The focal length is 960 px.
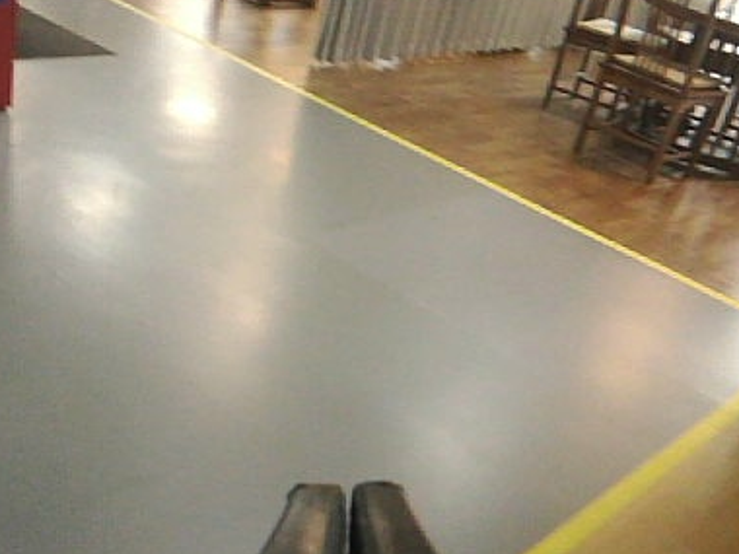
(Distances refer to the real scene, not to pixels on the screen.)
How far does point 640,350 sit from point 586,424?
1.786 feet

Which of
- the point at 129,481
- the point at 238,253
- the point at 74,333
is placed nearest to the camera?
the point at 129,481

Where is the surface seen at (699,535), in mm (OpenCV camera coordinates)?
(742, 584, 2171)

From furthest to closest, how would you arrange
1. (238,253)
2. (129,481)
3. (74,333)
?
(238,253)
(74,333)
(129,481)

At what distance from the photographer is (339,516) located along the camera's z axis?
105 millimetres

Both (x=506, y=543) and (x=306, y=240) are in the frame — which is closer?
(x=506, y=543)

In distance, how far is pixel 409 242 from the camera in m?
3.314

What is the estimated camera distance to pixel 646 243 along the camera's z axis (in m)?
3.781

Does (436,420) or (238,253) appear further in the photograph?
(238,253)

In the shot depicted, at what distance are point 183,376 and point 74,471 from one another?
43.2cm

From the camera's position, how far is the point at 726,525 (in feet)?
7.317

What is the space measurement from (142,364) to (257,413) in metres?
0.318

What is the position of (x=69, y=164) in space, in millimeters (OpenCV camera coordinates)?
(-1016, -381, 3255)

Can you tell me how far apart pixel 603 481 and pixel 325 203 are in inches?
61.35

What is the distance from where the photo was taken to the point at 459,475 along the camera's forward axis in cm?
218.1

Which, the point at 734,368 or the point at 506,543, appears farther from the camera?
the point at 734,368

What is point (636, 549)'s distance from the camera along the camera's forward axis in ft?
6.826

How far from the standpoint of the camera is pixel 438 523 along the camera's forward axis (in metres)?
2.013

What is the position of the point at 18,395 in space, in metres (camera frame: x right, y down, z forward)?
(-0.779, 0.264, 2.118)

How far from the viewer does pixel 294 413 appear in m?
2.271

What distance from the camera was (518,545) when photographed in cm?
200.9

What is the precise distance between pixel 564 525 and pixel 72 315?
1.314m

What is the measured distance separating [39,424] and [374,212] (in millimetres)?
1698
